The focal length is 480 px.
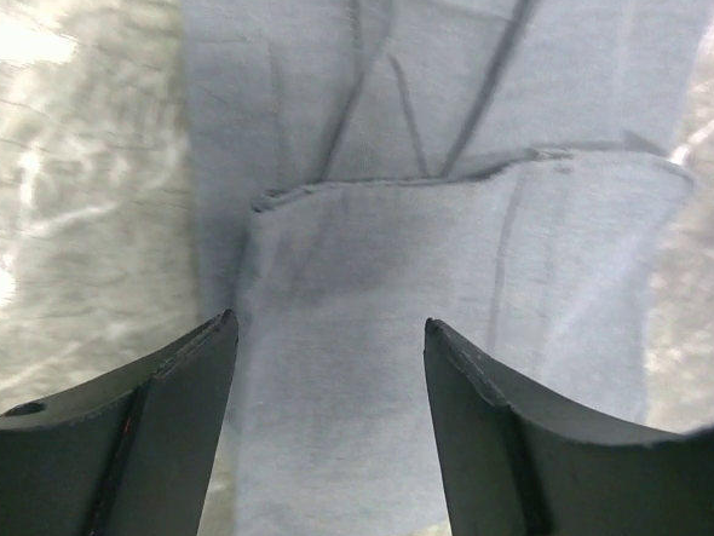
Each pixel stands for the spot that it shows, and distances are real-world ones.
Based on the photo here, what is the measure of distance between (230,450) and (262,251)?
9.4 cm

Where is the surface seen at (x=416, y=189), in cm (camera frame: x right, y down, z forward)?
(2.4, -3.2, 19.3)

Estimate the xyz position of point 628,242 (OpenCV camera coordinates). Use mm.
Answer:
(154, -14, 269)

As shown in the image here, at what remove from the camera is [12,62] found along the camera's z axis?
0.441 feet

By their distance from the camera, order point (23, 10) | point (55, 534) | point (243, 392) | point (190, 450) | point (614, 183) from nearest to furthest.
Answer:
point (55, 534), point (190, 450), point (23, 10), point (243, 392), point (614, 183)

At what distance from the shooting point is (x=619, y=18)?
0.238 metres

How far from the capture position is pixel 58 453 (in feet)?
0.193

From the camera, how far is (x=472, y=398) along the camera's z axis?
9.4 cm

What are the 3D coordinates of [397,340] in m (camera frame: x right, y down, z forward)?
(0.018, 0.032, 0.209)

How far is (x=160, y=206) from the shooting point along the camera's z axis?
0.166 metres

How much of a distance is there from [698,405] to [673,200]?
0.268 metres

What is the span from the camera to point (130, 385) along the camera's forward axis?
87 mm

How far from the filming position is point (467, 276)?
0.723 ft

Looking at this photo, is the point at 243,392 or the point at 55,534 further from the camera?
the point at 243,392

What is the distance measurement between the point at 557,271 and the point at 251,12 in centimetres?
18.9

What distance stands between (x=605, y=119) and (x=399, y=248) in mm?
149

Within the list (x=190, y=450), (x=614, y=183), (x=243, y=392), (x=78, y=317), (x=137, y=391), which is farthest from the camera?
(x=614, y=183)

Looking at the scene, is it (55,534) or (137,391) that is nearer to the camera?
(55,534)

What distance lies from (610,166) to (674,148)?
0.091 m

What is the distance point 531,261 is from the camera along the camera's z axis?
239mm

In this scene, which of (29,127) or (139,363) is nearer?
(139,363)

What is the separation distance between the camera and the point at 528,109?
0.228m

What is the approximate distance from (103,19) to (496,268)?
185 mm
